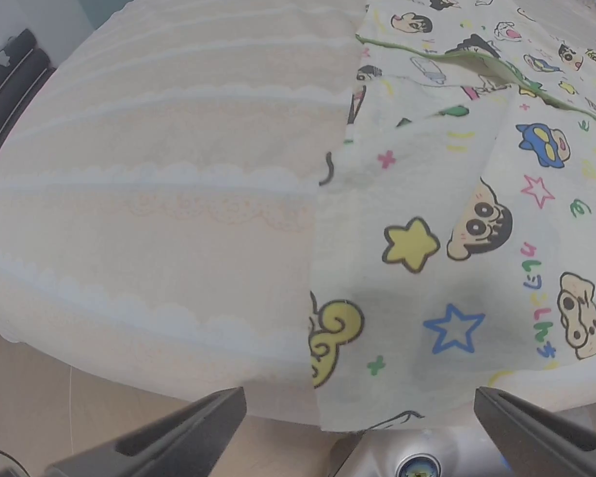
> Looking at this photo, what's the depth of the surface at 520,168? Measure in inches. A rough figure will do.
4
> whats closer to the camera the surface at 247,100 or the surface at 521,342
surface at 521,342
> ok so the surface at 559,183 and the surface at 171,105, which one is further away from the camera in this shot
surface at 171,105
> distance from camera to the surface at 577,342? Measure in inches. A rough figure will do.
3
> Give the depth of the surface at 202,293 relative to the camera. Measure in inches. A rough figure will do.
5
